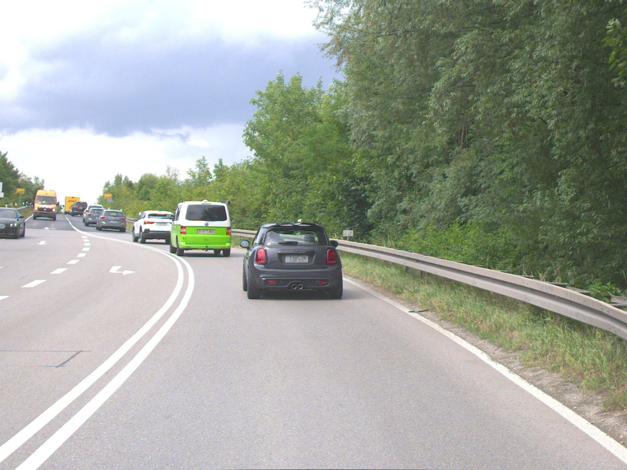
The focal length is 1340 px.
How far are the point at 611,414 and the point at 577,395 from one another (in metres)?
1.18

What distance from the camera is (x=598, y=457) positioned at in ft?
28.1

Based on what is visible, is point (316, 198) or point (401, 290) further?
point (316, 198)

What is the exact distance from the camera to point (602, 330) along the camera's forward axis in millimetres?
14295

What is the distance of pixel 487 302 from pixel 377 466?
11717 mm

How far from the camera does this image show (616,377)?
11551mm

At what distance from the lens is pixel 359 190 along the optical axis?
50.5 m

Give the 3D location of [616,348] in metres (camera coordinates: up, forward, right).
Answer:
(-1.07, 12.73, 2.87)

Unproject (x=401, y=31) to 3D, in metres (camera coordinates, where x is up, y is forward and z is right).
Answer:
(3.83, 25.33, 1.66)

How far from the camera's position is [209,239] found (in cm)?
4628

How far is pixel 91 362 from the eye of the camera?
1391 cm

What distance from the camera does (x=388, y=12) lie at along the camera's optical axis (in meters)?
24.6

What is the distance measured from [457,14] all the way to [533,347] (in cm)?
909

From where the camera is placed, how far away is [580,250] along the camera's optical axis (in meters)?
22.0

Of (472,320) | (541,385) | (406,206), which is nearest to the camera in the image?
(541,385)

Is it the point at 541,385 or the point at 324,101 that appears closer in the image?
the point at 541,385

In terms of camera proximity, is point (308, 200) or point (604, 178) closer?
point (604, 178)

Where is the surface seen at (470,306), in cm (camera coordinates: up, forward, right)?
(-109, 2039, 238)

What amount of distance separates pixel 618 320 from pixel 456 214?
26497 millimetres

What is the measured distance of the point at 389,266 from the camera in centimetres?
3323

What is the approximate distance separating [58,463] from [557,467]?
3037 mm

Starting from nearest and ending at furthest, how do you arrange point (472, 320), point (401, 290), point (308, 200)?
point (472, 320), point (401, 290), point (308, 200)

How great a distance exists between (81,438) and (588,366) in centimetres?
527
